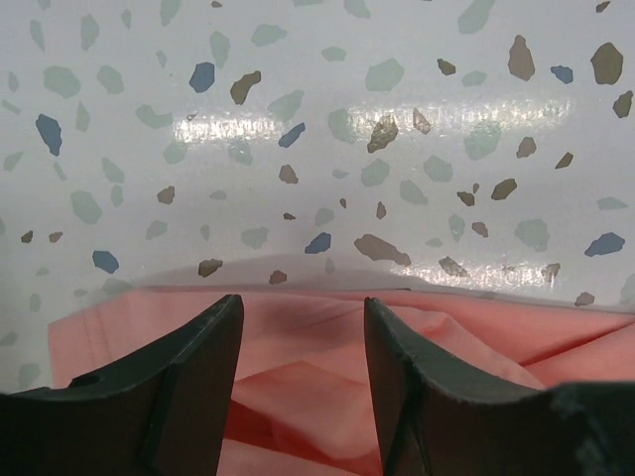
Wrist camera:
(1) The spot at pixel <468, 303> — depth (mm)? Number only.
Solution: 202
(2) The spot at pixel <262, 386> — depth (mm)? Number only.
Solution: 193
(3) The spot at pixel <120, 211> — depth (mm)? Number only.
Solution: 209
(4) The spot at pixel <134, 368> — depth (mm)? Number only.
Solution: 79
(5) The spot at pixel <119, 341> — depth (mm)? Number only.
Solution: 188
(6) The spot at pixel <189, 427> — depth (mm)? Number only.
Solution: 87
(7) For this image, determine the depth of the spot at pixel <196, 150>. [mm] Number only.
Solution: 201
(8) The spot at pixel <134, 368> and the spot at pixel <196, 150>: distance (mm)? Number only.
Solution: 145
